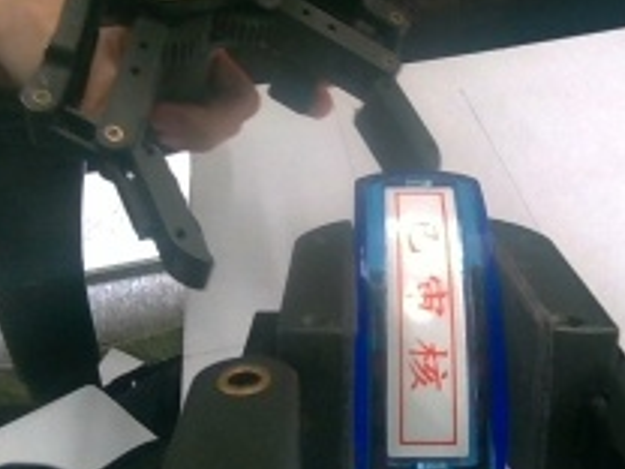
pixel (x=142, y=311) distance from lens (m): 1.325
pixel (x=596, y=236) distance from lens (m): 0.347
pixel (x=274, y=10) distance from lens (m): 0.221
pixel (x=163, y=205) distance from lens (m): 0.205
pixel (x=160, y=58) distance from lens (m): 0.213
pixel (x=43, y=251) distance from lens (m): 0.452
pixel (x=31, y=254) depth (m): 0.452
